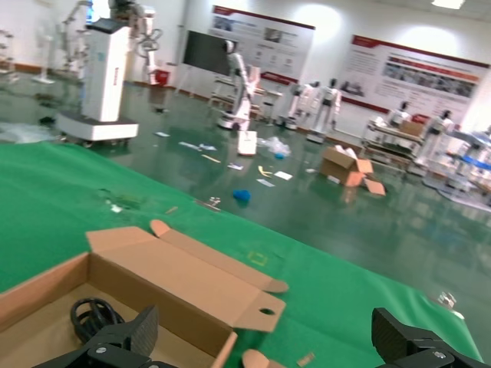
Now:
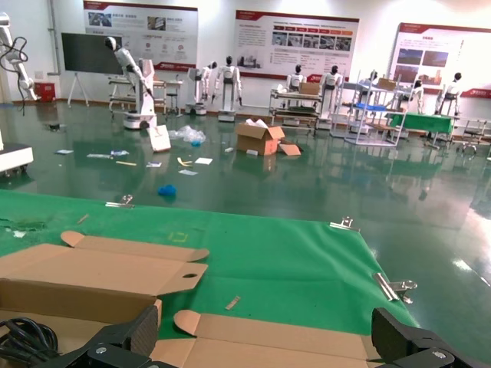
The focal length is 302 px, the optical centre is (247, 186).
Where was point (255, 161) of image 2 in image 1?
[333, 188]
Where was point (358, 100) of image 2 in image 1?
[466, 153]
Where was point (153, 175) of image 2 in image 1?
[231, 176]
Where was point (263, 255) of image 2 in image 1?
[345, 310]
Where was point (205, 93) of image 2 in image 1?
[300, 110]
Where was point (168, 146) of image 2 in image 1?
[253, 152]
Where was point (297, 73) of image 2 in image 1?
[401, 109]
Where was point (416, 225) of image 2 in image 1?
out of view
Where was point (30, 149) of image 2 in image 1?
[137, 125]
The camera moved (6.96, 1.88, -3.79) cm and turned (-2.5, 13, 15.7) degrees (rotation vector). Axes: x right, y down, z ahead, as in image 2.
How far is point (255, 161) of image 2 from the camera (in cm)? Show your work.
In image 1: (333, 188)
Lens distortion: small
Corrected for the turn = (333, 188) rotated by (2.5, -13, -15.7) degrees = (259, 162)
Parallax in x = 259 - 255 = 4 px, too small to triangulate
Depth ≈ 408.9 cm
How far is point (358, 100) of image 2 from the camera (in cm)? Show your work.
In image 1: (466, 153)
Lens distortion: small
Corrected for the turn = (466, 153) rotated by (2.5, -13, -15.7) degrees = (361, 101)
Parallax in x = 361 - 358 = 3 px, too small to triangulate
Depth ≈ 590.9 cm
